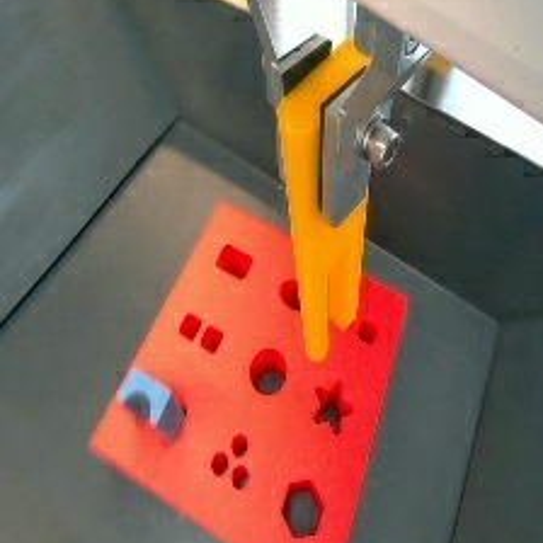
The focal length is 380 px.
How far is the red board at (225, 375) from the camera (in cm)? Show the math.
Real size ~ 22.8 cm
Edges: (148, 335), (369, 450)
Apparent size = sqrt((369 - 148)**2 + (450 - 335)**2) = 249 px
Depth = focal length * real size / apparent size = 380 * 22.8 / 249 = 34.8 cm
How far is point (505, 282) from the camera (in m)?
0.427
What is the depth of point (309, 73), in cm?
12.7
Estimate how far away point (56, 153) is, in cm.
46.1
